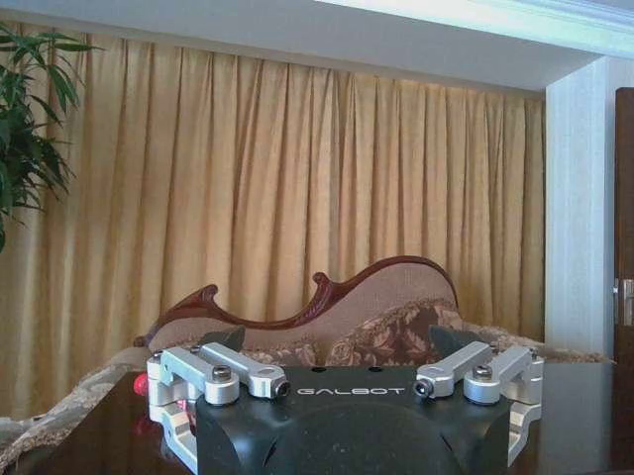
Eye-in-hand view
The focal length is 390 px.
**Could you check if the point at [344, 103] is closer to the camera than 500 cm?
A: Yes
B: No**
A: Yes

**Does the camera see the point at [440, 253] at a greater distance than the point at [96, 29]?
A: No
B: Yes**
B: Yes

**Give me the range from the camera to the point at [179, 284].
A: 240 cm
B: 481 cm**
A: 240 cm

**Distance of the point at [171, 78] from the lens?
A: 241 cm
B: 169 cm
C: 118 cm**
A: 241 cm

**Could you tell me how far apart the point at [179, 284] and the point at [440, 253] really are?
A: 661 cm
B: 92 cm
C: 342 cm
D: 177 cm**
D: 177 cm

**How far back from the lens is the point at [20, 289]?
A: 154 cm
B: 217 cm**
B: 217 cm

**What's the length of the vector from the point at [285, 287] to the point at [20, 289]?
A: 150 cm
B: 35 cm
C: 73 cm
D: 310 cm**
A: 150 cm

